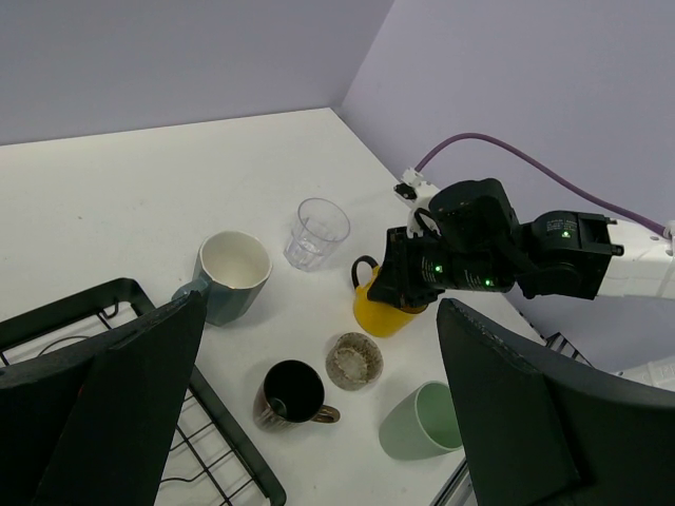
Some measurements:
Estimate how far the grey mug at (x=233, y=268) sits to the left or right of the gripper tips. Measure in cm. left 12.3 centimeters
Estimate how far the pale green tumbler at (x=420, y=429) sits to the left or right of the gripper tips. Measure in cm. right 9.7 centimeters
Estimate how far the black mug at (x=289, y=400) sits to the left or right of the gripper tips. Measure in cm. left 5.0 centimeters
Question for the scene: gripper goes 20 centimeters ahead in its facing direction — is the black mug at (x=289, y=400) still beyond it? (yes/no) no
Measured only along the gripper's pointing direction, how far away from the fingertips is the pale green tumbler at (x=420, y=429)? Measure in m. ~0.058 meters
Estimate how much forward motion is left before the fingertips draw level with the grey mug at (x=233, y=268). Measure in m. ~0.227 meters
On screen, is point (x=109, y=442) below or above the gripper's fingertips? below
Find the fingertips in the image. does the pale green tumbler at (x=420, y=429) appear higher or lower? lower
